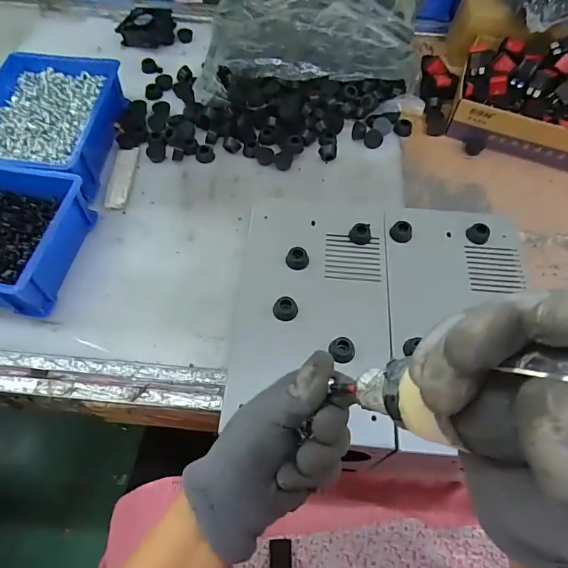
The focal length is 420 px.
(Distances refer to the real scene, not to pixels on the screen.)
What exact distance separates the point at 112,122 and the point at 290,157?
23.6cm

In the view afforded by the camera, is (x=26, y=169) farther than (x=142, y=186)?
No

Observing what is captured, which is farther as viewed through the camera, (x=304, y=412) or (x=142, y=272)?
(x=142, y=272)

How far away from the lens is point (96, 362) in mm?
412

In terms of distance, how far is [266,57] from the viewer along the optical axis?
0.535 meters

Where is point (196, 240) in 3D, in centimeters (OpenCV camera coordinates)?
(-10.2, -5.0, 49.0)

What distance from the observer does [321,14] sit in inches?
22.29

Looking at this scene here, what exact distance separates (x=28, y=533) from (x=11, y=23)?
109.5 centimetres

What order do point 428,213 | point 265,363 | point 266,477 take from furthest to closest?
point 428,213, point 265,363, point 266,477

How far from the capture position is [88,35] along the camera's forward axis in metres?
0.654

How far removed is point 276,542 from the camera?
0.475 meters

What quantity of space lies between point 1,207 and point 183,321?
24.8cm

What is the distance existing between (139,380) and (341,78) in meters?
0.444

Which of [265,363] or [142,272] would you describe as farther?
[142,272]

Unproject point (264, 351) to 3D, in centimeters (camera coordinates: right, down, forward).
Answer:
(-1.9, 6.6, 40.7)

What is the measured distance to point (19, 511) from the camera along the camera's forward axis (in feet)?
3.403

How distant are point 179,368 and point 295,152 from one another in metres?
0.304

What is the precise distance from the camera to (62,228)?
1.417 ft

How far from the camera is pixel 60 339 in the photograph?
0.426 meters

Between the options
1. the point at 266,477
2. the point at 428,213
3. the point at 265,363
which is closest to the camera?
the point at 266,477

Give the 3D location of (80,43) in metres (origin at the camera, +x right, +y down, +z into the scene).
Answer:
(-0.315, -0.372, 0.649)

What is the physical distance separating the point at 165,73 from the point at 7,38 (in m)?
0.266

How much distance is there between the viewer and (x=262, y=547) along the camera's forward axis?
473 mm
